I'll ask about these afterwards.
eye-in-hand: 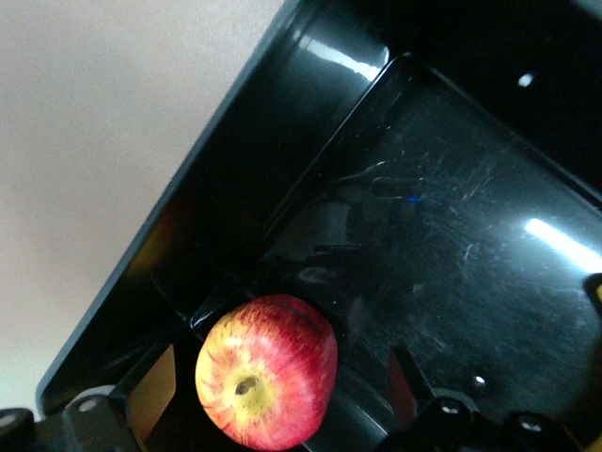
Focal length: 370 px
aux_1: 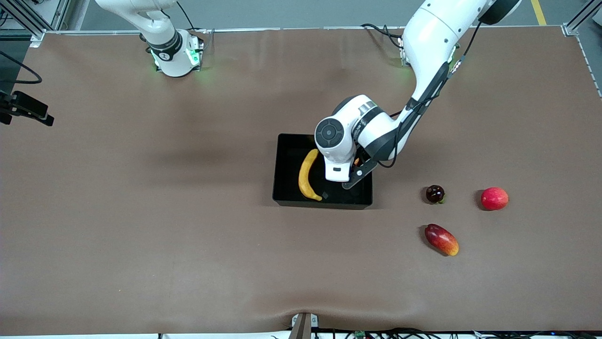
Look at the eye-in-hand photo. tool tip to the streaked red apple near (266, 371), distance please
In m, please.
0.007 m
